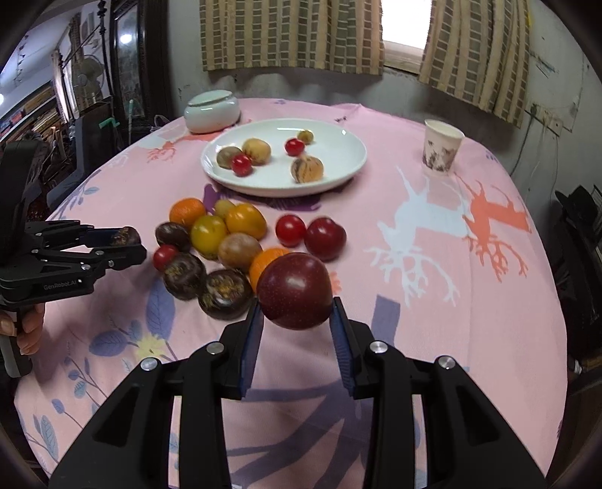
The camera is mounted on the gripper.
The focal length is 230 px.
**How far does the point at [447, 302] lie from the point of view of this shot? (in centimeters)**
18 cm

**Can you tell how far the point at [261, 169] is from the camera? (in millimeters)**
331 mm

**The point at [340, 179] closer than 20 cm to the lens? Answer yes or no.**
no

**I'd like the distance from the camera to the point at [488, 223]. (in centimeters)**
25 cm

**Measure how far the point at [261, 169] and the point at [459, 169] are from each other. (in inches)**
15 in

